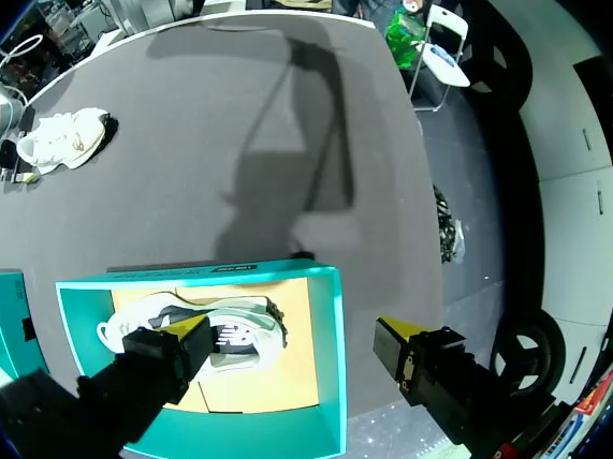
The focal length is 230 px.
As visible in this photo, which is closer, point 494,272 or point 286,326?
point 286,326

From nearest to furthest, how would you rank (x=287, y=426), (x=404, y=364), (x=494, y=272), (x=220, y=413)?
(x=404, y=364)
(x=287, y=426)
(x=220, y=413)
(x=494, y=272)

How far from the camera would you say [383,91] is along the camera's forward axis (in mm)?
416

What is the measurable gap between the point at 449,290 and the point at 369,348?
1299 mm

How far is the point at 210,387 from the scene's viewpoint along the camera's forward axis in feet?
0.986

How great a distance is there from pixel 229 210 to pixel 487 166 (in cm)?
216.3

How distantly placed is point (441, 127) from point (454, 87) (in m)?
0.717

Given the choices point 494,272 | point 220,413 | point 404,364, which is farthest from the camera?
point 494,272

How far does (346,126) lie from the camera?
0.389m

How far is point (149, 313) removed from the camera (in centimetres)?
25.7

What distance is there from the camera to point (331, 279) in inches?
8.98

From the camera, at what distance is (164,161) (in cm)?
32.2

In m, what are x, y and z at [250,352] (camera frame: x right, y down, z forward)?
(-0.077, 0.169, 0.275)

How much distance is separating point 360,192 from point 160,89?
450 millimetres

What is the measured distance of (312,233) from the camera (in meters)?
0.362

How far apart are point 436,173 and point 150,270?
63.12 inches

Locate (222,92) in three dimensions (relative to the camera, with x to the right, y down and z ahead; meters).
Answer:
(-0.155, -0.257, 0.349)

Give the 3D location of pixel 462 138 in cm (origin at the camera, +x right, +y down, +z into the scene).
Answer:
(128.4, -76.4, 144.7)

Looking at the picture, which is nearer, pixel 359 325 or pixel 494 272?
pixel 359 325

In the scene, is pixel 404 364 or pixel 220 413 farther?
pixel 220 413

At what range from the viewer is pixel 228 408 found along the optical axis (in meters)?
0.301

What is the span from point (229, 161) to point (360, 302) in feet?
1.061

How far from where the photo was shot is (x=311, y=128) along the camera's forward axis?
375 mm
